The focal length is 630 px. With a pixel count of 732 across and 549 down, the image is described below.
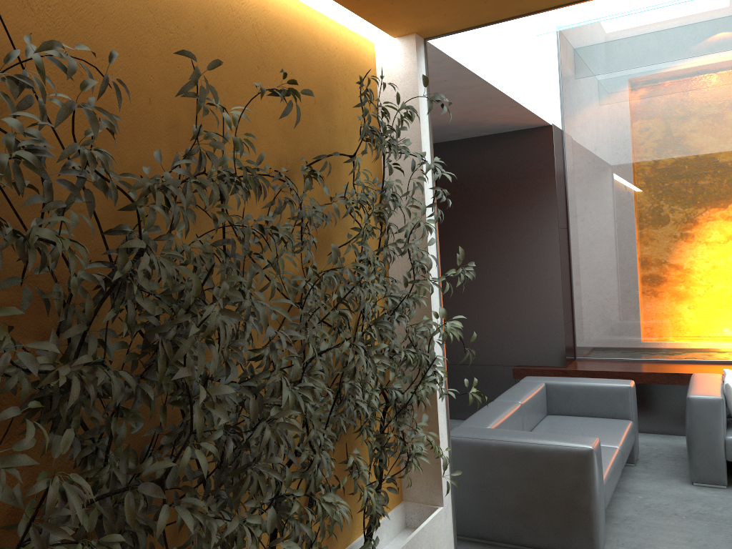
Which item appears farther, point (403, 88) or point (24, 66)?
point (403, 88)

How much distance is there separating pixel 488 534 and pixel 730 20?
5132 mm

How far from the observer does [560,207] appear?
6.38 metres

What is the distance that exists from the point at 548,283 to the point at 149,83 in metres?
4.95

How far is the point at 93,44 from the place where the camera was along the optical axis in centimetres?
194

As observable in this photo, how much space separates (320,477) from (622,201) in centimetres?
522

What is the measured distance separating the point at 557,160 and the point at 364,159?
3.57 m

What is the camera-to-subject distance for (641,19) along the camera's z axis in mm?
6221

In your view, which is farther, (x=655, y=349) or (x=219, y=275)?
(x=655, y=349)

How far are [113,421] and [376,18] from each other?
241 centimetres

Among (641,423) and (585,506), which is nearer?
(585,506)

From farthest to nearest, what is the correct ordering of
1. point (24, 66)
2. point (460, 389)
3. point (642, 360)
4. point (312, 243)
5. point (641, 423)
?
point (460, 389) → point (642, 360) → point (641, 423) → point (312, 243) → point (24, 66)

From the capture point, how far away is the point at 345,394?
2149 millimetres

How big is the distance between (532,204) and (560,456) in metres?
3.28

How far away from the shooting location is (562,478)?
361cm

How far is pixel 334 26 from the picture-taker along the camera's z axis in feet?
10.5

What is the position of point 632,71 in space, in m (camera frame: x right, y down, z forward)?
(2.65, -2.01, 6.28)

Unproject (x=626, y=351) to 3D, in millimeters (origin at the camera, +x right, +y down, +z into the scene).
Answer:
(2646, 780, 6438)

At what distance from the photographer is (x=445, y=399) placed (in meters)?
3.59

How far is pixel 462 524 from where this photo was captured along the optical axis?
155 inches

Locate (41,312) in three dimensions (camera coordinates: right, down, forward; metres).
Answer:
(-0.90, 0.10, 1.75)

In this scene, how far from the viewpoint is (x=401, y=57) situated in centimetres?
349

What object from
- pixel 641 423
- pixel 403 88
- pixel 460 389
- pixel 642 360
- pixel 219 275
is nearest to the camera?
pixel 219 275
